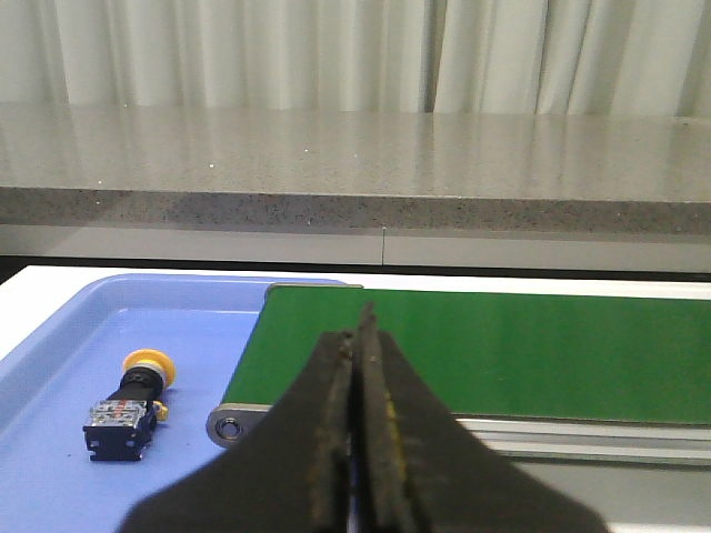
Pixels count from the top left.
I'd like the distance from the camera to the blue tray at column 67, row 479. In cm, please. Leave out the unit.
34.2
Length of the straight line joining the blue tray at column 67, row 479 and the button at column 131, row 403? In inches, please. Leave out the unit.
2.2
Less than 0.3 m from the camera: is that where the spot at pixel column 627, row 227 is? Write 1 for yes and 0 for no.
0
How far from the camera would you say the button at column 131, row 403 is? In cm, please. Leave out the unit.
36.3
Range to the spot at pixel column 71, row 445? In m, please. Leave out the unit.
0.368
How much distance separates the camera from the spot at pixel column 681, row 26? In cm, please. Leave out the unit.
107.1
